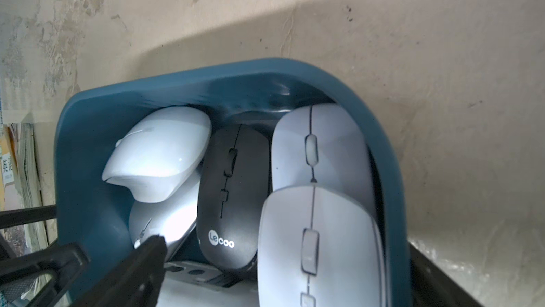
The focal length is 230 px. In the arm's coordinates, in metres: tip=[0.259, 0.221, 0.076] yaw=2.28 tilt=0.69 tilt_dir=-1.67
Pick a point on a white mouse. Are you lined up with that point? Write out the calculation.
White mouse: pixel (157, 154)
Going straight down, the gripper lands at: (325, 205)
Offset right in the image ≈ -0.096 m
Offset up in the image ≈ 0.030 m
Image right, in the arm's axes = (cos(yaw), sin(yaw)) = (cos(2.28), sin(2.28)) = (-0.651, 0.759)
Image up, in the arm's axes = (-sin(yaw), cos(yaw)) = (-0.759, -0.651)
Move = offset right × image right + offset up × image up = -0.096 × (-0.651, 0.759) + 0.030 × (-0.759, -0.651) = (0.040, -0.092) m
Goal = tip + move = (0.259, 0.221) + (0.040, -0.092) = (0.299, 0.129) m
Distance to move = √(0.040² + (-0.092)²) = 0.100 m
Lined up (within 0.02 m)? 0.100 ≥ 0.02, so no
